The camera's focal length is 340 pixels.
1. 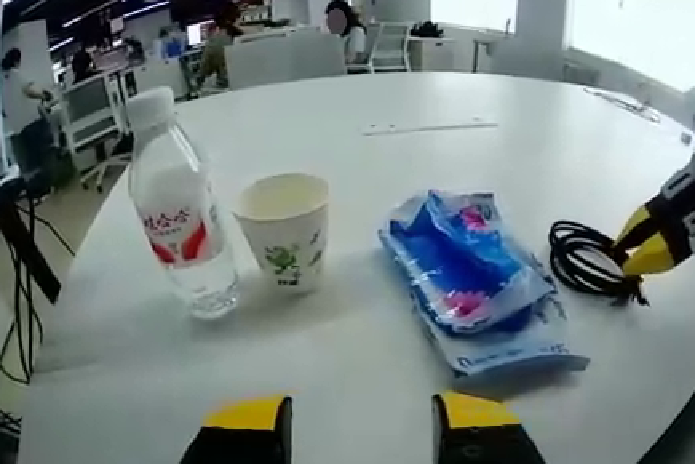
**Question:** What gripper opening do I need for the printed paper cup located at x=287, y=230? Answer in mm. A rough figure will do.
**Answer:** Roughly 61mm

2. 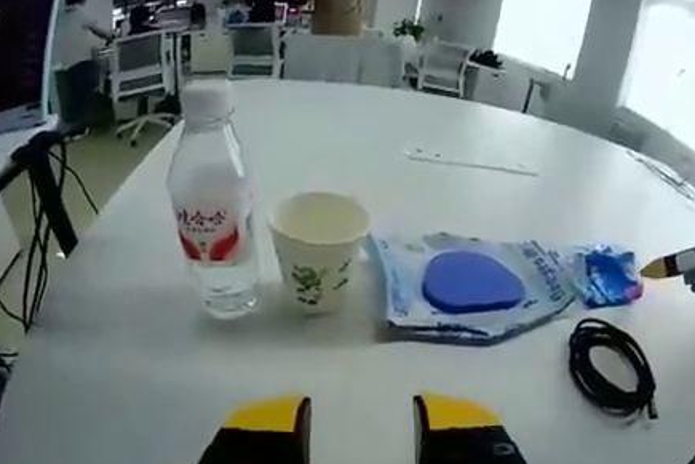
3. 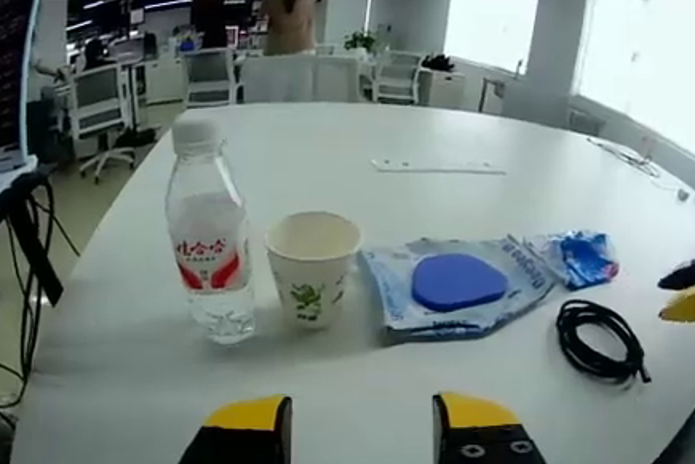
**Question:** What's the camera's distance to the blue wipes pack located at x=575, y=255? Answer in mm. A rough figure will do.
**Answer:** Roughly 390mm

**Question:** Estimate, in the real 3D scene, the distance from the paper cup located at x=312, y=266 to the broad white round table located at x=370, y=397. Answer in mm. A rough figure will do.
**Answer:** Roughly 105mm

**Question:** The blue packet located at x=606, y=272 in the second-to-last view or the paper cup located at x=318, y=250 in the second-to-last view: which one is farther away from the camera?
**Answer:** The blue packet

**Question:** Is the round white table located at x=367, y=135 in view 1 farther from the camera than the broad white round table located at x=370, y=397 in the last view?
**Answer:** Yes

